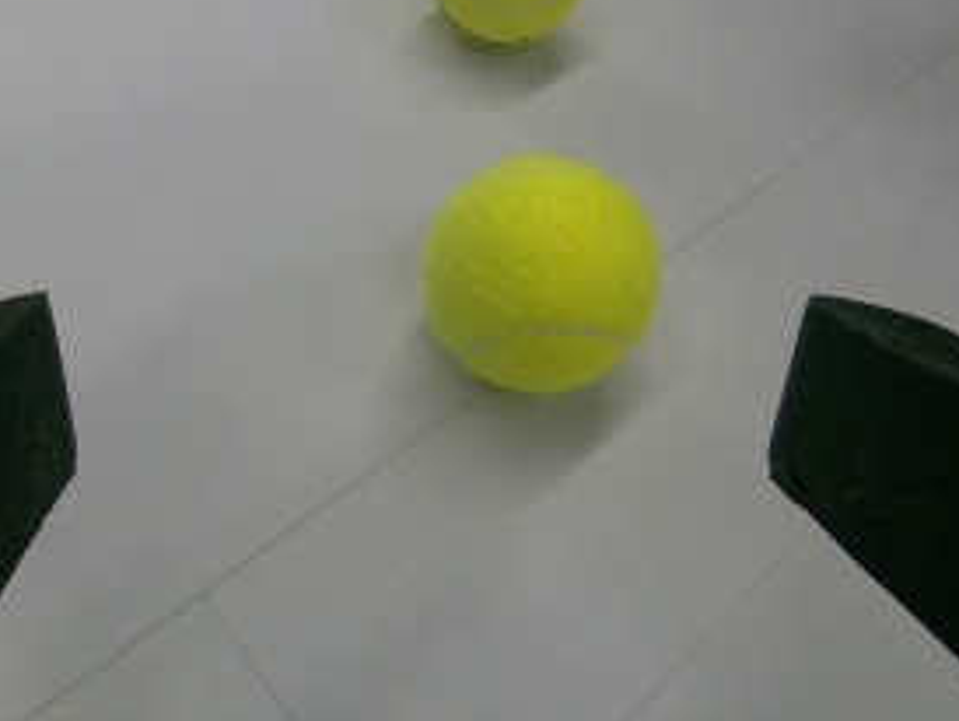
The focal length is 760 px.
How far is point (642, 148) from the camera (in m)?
0.296
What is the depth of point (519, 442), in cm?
22.2
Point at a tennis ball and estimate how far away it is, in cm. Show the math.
Position in the image: (540, 243)
Edge pixels: (542, 155), (542, 393)
Apparent size = 393 − 155 = 238 px
Actual size ≈ 6.3 cm
Depth = focal length × actual size / apparent size = 760 × 6.3 / 238 = 20.1 cm
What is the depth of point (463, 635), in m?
0.193
